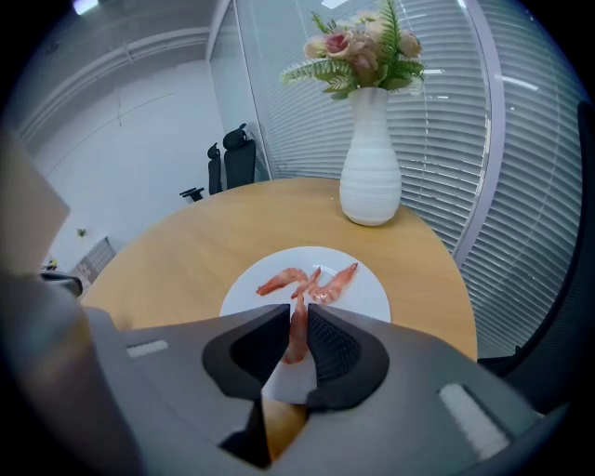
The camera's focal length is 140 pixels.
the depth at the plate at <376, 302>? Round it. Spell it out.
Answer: ten centimetres
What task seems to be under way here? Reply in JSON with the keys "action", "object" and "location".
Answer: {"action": "picking up or placing", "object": "shrimp", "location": "white plate on the table"}
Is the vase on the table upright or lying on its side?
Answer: Upright
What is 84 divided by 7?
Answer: 12
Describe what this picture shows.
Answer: A gripper reaches over a round wooden table with shrimp on a white plate and a white vase of flowers, in a room with window blinds and black office chairs.
